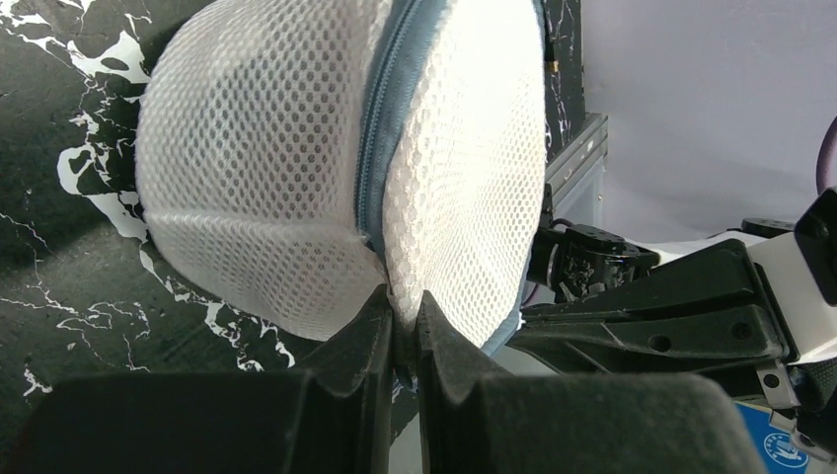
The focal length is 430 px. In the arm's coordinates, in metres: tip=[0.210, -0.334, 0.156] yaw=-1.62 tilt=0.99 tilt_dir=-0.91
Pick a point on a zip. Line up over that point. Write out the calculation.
Zip: pixel (370, 147)
Where the gripper would land: (218, 223)
Gap right in the picture ≈ -0.017 m (measured parallel to the ground, though from here the point appears right of the landing spot)
Gap up in the picture ≈ 0.051 m
Picture right, in the arm's axes = (cos(yaw), sin(yaw)) = (cos(-1.62), sin(-1.62)) = (-0.049, -0.999)
Picture up, in the arm's axes = (-sin(yaw), cos(yaw)) = (0.999, -0.049)
Move = gap right × picture right + gap up × picture up = -0.017 × (-0.049, -0.999) + 0.051 × (0.999, -0.049) = (0.052, 0.014) m
New position = tip + move = (0.210, -0.334) + (0.052, 0.014) = (0.262, -0.320) m
Length of the move = √(0.052² + 0.014²) = 0.054 m
Lined up before the move (within 0.02 m)? 0.054 ≥ 0.02, so no
